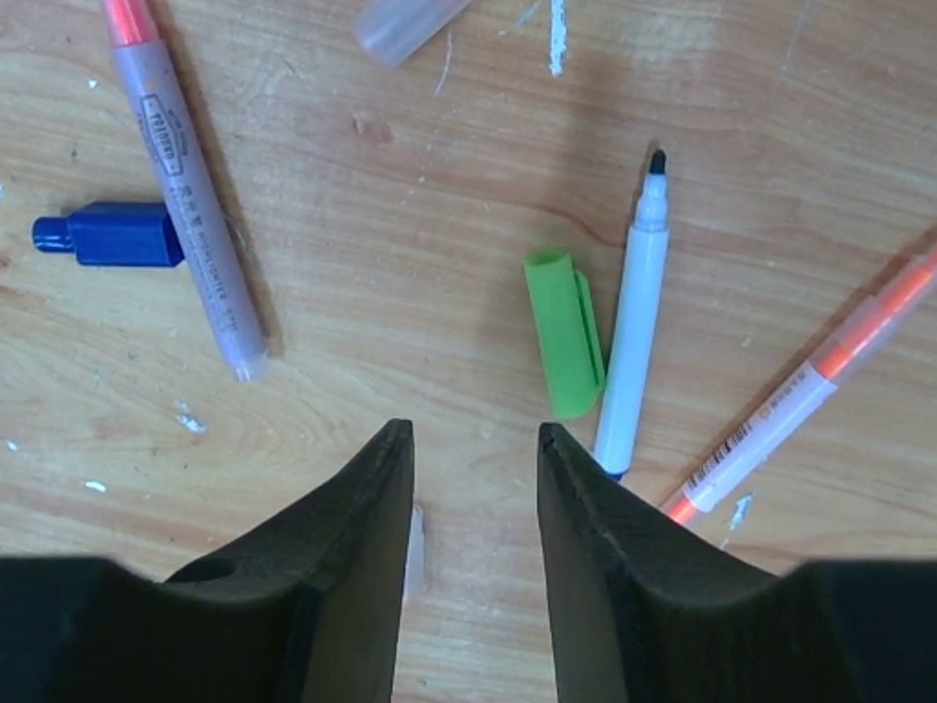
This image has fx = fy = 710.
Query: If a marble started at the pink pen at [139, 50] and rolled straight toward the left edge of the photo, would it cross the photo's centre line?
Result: no
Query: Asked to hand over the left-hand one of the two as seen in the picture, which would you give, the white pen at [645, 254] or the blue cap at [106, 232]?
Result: the blue cap
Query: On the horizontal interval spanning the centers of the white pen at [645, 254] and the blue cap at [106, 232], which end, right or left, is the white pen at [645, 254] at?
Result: right
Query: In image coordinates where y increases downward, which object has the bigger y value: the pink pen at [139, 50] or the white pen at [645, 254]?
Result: the white pen
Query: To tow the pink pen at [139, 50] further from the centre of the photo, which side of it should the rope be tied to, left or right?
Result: left
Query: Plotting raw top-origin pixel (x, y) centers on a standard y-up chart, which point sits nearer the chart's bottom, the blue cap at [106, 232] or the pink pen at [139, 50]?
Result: the pink pen
